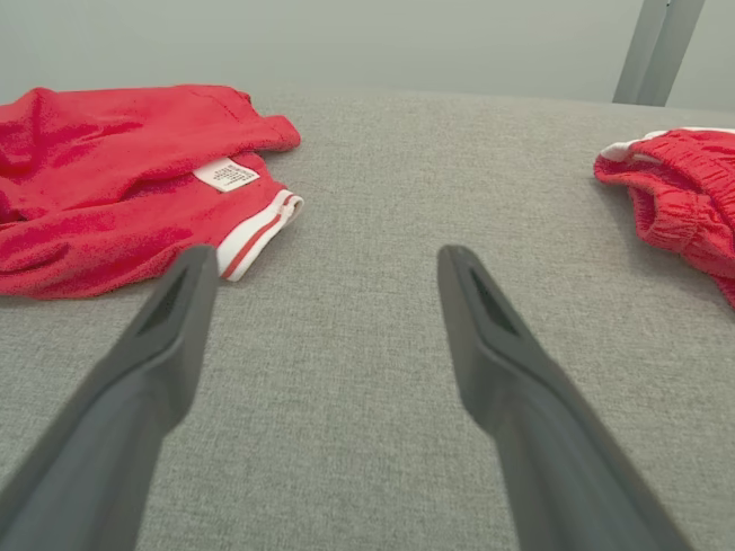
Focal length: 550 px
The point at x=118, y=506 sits 7 centimetres from the camera.
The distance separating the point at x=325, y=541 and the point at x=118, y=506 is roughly 14 centimetres.
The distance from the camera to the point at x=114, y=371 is 7 centimetres.
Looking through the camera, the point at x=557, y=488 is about 7 centimetres away.
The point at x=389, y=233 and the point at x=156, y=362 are 23 centimetres apart.
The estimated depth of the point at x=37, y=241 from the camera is 25 centimetres.
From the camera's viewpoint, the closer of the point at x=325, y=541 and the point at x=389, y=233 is the point at x=325, y=541.
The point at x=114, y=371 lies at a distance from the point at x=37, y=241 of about 21 centimetres.
